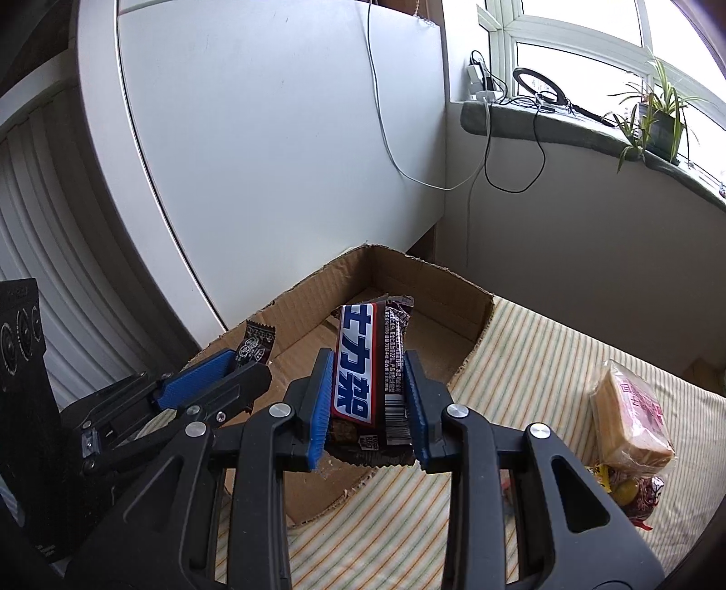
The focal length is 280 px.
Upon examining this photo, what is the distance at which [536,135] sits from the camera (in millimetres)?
453

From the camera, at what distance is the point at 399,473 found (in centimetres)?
18.6

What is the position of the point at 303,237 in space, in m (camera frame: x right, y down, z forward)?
(-0.083, -0.068, 0.368)

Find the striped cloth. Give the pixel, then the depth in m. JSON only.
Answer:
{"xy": [522, 363], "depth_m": 0.245}

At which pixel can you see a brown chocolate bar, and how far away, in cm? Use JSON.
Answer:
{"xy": [359, 363], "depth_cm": 11.1}

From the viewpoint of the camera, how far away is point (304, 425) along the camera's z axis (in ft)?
0.24

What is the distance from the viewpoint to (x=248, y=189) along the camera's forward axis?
0.27 meters

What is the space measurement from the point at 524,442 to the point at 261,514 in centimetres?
7.2

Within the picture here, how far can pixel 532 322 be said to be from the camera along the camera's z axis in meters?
0.28

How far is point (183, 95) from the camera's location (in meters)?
0.17

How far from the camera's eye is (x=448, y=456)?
0.209ft

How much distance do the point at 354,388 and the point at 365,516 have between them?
0.14 metres

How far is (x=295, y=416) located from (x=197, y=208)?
24.1cm

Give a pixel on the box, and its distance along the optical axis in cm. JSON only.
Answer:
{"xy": [453, 291], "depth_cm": 26.8}

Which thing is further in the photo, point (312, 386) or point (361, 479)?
point (361, 479)

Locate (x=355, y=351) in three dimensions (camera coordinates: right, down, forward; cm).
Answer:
(-0.4, 2.7, 11.4)

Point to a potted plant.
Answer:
(654, 118)

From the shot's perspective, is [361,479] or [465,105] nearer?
[361,479]

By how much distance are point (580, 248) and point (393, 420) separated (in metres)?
0.66

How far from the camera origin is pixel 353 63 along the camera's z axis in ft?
0.99

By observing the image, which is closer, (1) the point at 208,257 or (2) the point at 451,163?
(1) the point at 208,257
